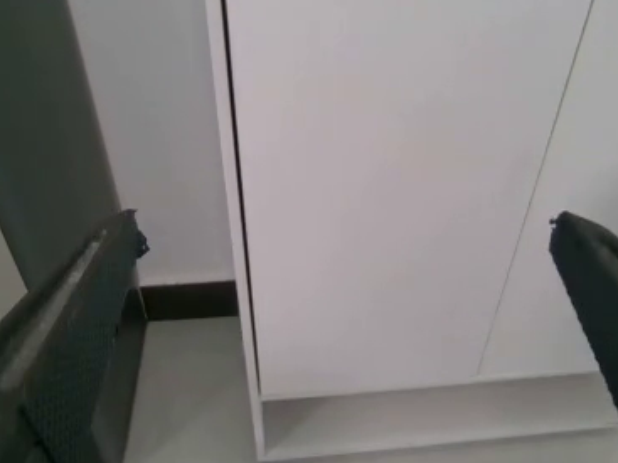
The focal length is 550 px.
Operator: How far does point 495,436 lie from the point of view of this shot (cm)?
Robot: 68.6 cm
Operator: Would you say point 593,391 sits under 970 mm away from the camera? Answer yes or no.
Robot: Yes
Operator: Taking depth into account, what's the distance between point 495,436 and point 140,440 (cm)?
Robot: 45.7 cm
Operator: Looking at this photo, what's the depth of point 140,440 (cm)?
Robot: 70.5 cm
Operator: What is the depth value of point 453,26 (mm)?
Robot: 366 mm
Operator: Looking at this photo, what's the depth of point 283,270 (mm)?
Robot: 481 mm
